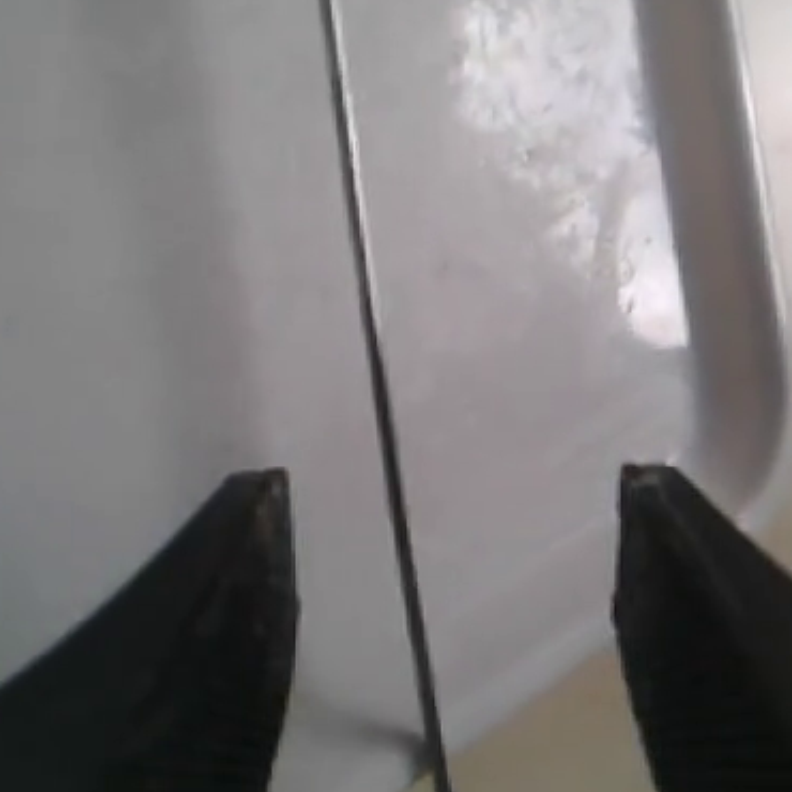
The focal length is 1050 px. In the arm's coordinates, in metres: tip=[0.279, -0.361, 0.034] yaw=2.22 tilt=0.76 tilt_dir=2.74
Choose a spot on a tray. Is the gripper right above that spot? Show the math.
Tray: at (707, 227)
Going straight down, the gripper lands at: (267, 482)
Error right in the picture ~ 0.100 m
Error up in the picture ~ 0.039 m
Picture right, in the arm's axes = (cos(yaw), sin(yaw)) = (cos(2.22), sin(2.22)) = (-0.605, 0.797)
Picture up, in the arm's axes = (-sin(yaw), cos(yaw)) = (-0.797, -0.605)
Move = error right * picture right + error up * picture up = 0.100 * (-0.605, 0.797) + 0.039 * (-0.797, -0.605) = (-0.092, 0.056) m
New position = tip + move = (0.279, -0.361) + (-0.092, 0.056) = (0.187, -0.305) m
Length of the move = sqrt((-0.092)**2 + 0.056**2) = 0.108 m
Lined up (within 0.02 m)? 0.108 >= 0.02, so no
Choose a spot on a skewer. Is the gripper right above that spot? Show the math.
Skewer: at (369, 337)
Going straight down, the gripper lands at: (267, 482)
Error right in the picture ~ 0.018 m
Error up in the picture ~ 0.020 m
Picture right, in the arm's axes = (cos(yaw), sin(yaw)) = (cos(2.22), sin(2.22)) = (-0.605, 0.797)
Picture up, in the arm's axes = (-sin(yaw), cos(yaw)) = (-0.797, -0.605)
Move = error right * picture right + error up * picture up = 0.018 * (-0.605, 0.797) + 0.020 * (-0.797, -0.605) = (-0.027, 0.002) m
New position = tip + move = (0.279, -0.361) + (-0.027, 0.002) = (0.252, -0.359) m
Length of the move = sqrt((-0.027)**2 + 0.002**2) = 0.027 m
Lined up (within 0.02 m)? 0.027 >= 0.02, so no
